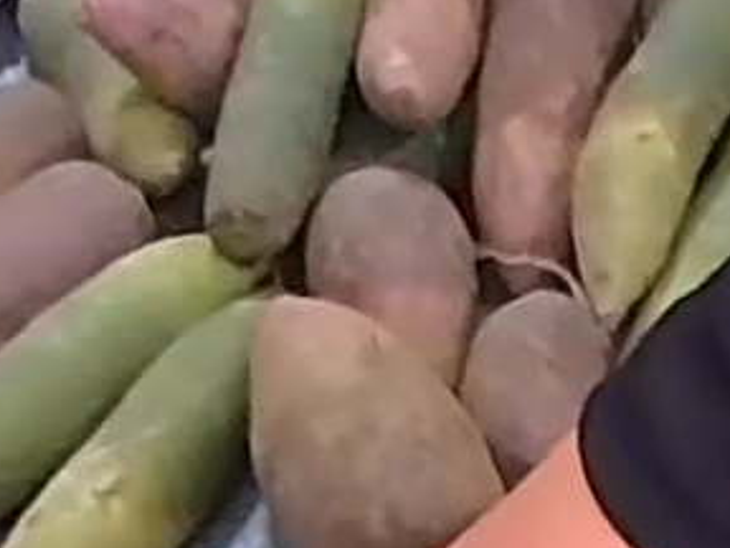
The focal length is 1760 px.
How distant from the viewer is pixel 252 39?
825 mm

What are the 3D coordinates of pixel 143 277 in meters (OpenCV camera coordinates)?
(-0.095, 0.001, 0.773)

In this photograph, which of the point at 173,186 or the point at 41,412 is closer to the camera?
the point at 41,412

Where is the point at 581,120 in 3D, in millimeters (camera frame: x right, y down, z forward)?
(101, -72, 815)

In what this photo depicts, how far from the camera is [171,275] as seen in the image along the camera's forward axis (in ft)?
2.559

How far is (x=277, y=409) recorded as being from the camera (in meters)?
0.681

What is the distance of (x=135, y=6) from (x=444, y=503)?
1.069 feet

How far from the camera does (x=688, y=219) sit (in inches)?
30.38

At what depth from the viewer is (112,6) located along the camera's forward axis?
840mm

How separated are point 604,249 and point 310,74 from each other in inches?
6.66

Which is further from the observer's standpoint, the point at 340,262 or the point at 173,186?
the point at 173,186

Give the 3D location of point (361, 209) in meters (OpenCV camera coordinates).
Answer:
(-0.001, -0.028, 0.773)

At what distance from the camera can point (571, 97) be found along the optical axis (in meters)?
0.812

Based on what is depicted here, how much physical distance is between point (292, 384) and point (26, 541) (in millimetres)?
112

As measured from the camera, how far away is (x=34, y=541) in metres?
0.665

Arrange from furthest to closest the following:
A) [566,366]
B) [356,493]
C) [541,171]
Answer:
[541,171] → [566,366] → [356,493]

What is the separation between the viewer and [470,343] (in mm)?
732

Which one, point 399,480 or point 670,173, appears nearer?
point 399,480

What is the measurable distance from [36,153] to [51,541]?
0.862ft

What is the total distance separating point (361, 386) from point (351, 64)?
0.742 feet

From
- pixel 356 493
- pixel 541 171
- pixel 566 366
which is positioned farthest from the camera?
pixel 541 171

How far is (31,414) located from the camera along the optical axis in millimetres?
734

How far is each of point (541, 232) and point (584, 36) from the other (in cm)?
9.4
